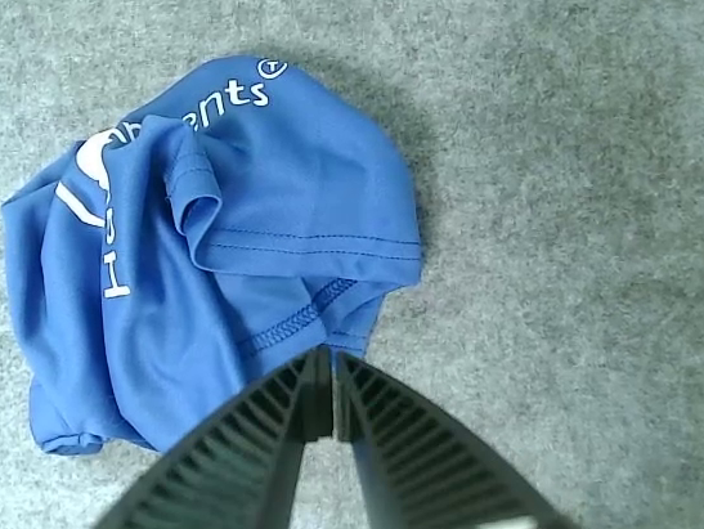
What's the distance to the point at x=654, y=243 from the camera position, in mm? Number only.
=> 251
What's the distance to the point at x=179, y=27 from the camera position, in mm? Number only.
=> 277
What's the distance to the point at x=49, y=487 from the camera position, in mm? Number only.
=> 299
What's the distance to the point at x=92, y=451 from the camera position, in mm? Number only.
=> 278
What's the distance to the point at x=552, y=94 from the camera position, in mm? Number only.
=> 254
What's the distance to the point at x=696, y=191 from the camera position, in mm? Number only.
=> 248
